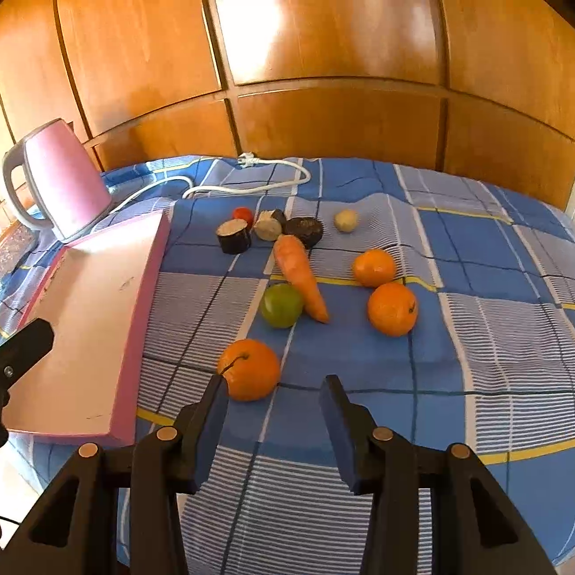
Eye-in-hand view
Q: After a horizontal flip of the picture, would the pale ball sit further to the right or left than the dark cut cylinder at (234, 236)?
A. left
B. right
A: A. left
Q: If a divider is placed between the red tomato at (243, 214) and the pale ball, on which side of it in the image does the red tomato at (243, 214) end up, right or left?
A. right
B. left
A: B. left
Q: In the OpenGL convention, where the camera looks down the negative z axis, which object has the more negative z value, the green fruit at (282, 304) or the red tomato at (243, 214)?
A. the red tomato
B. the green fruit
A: A. the red tomato
